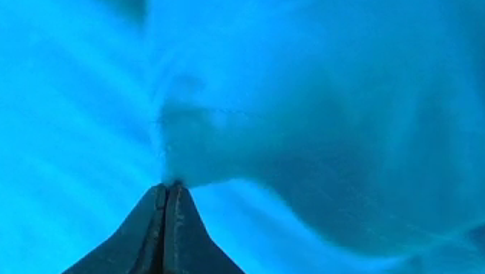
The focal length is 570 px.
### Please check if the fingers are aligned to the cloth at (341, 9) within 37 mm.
No

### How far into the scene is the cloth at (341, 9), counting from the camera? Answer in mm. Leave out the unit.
145

